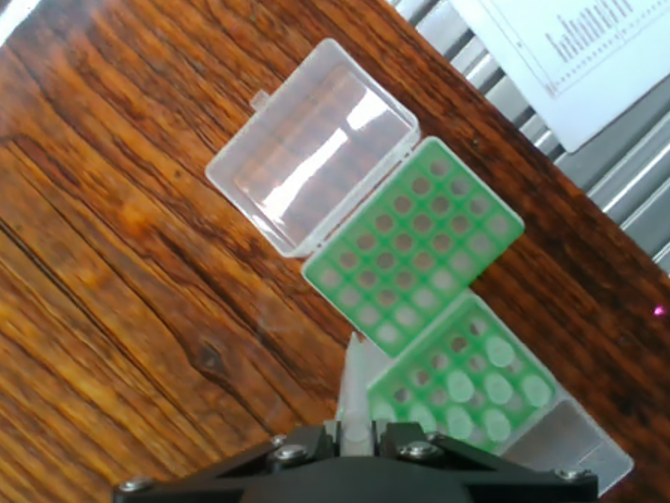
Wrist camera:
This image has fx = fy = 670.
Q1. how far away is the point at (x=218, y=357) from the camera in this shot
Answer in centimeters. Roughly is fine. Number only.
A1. 59

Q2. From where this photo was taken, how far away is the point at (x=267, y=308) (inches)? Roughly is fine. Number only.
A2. 23

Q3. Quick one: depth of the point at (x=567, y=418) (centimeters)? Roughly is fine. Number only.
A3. 48

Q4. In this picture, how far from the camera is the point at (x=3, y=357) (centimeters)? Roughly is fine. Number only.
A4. 59

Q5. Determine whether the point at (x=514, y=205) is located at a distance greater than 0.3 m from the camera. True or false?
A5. true

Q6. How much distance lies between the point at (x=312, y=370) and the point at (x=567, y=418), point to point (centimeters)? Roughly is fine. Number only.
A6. 21

